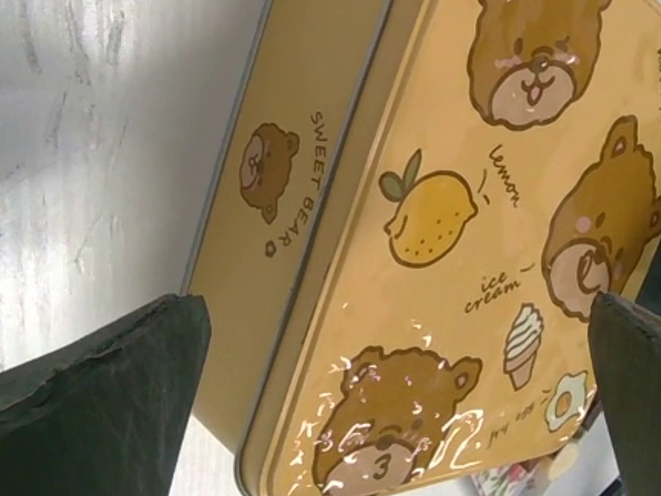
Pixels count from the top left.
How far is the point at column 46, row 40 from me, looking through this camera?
0.16 meters
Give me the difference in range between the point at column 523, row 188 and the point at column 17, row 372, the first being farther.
0.10 meters
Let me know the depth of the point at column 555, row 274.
0.23 meters
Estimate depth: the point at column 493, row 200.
0.19 meters
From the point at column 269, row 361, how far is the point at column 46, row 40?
0.10 meters
